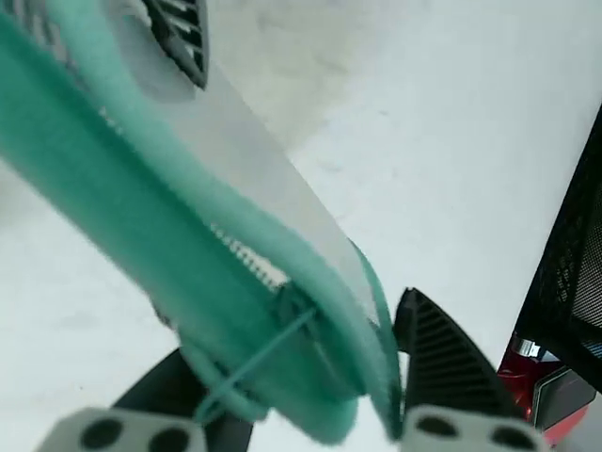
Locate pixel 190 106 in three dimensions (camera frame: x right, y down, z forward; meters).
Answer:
(-0.028, -0.028, 0.098)

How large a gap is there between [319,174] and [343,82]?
0.07m

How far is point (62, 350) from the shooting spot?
0.27 metres

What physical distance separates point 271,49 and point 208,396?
233mm

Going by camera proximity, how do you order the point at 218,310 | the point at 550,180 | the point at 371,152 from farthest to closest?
the point at 550,180 > the point at 371,152 > the point at 218,310

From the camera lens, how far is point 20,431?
0.27m

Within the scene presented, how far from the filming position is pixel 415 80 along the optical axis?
1.051 feet

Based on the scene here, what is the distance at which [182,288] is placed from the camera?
0.08 m

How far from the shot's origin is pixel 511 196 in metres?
0.41

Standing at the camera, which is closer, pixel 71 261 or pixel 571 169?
pixel 71 261

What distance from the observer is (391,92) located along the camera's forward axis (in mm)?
314

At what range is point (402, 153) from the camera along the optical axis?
33.7 cm

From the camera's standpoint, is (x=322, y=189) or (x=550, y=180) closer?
(x=322, y=189)

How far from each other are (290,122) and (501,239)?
265mm

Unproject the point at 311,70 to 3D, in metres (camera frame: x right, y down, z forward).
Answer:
(0.001, -0.103, 0.281)

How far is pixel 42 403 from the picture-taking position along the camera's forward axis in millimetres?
275

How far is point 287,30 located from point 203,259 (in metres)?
0.23
